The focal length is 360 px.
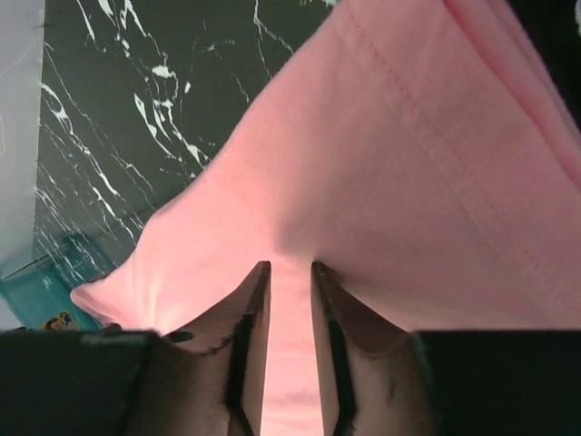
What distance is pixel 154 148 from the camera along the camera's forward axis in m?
0.189

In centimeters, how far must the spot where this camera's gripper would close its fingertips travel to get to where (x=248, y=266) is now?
3.7

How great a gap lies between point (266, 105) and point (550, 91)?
77 mm

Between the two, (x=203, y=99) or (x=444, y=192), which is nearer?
(x=444, y=192)

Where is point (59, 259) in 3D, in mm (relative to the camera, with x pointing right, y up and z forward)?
(-376, -60, 564)

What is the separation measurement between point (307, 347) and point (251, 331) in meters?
0.102

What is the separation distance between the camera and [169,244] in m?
0.219

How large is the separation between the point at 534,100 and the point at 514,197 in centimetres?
2.3

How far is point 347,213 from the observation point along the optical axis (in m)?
0.118

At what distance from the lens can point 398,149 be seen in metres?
0.095

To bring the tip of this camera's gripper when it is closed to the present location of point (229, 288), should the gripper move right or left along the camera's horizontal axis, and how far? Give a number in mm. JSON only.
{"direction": "left", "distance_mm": 36}

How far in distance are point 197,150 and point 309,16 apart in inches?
3.41

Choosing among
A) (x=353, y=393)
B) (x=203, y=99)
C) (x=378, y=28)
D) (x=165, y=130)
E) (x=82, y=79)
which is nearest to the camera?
(x=353, y=393)

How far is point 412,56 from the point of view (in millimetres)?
81

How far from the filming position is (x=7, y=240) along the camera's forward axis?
550 mm

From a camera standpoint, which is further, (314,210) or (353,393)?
(314,210)

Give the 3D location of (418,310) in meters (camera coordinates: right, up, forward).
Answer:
(0.043, -0.030, 0.122)

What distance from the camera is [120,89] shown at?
182 mm

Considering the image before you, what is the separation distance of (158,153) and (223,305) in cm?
12.3

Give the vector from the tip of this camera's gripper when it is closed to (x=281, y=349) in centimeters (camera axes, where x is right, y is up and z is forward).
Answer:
(-0.5, -5.4, 5.5)

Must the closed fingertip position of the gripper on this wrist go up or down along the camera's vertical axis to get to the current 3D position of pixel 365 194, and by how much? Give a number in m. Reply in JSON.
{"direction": "up", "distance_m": 0.028}

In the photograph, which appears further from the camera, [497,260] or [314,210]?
[314,210]

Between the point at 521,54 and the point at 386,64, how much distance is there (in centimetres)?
2.8

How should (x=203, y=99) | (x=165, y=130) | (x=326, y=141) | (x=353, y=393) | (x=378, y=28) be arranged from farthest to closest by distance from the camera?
(x=165, y=130)
(x=203, y=99)
(x=326, y=141)
(x=378, y=28)
(x=353, y=393)

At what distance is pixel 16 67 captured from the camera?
0.219 metres

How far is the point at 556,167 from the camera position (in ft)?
0.249

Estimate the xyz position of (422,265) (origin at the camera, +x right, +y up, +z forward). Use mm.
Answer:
(40, -13, 109)
